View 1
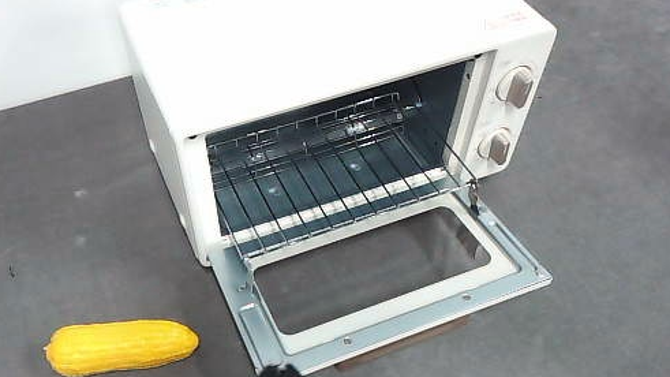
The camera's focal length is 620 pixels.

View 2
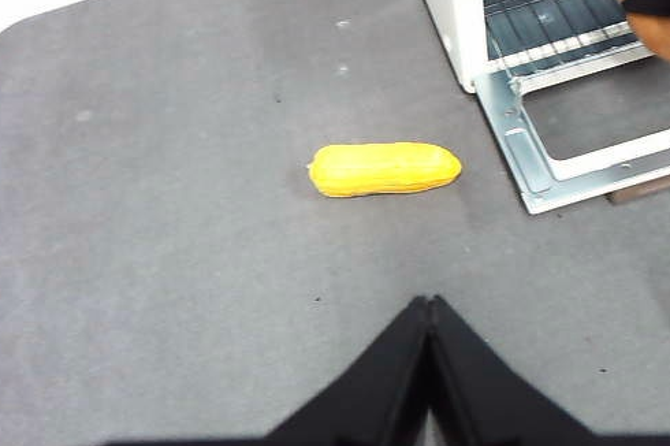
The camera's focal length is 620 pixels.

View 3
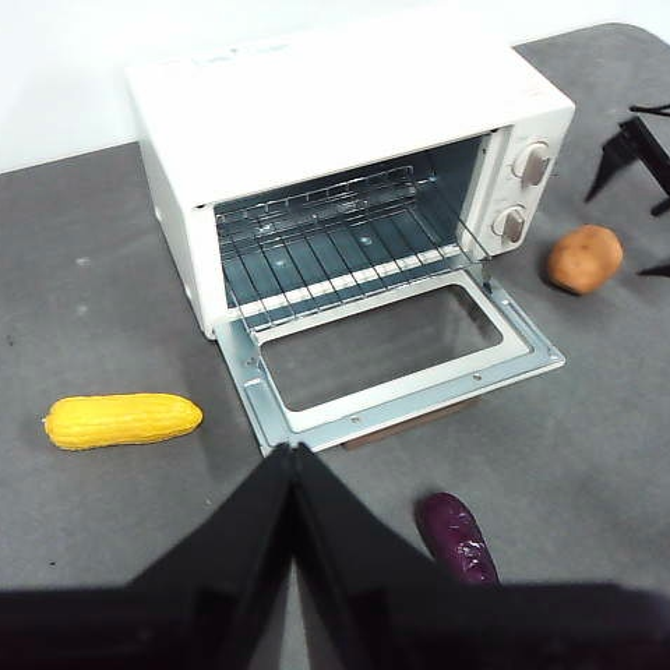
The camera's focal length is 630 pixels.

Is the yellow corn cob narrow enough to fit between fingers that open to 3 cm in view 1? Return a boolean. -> False
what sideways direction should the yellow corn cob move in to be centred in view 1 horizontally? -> right
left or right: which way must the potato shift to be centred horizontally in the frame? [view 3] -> left
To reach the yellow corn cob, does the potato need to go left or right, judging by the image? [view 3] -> left
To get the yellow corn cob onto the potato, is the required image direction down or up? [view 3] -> up
